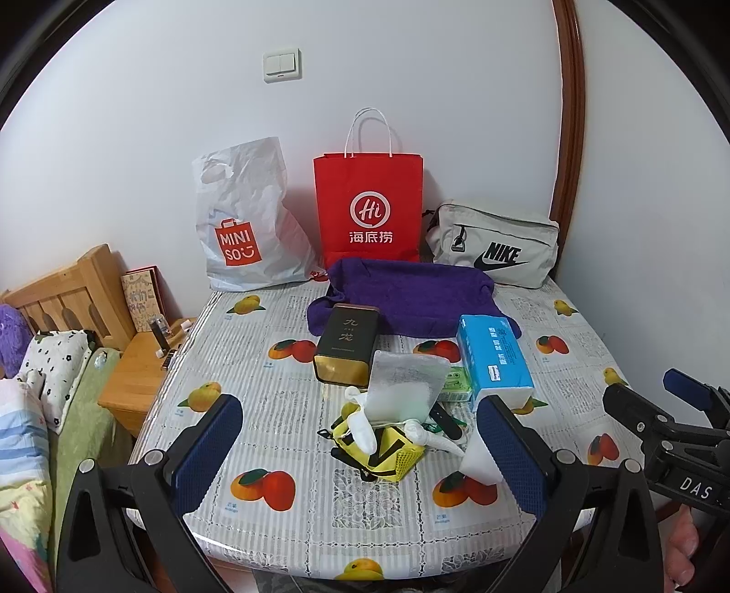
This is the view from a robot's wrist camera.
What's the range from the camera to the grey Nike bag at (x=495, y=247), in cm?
59.2 centimetres

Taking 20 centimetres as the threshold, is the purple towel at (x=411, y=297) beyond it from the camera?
Yes

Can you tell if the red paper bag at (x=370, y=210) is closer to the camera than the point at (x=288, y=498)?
No

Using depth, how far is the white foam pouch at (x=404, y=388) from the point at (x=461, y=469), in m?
0.130 metres

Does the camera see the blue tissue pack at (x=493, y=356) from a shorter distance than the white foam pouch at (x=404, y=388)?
No

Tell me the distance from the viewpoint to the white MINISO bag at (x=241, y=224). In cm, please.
48.4 centimetres

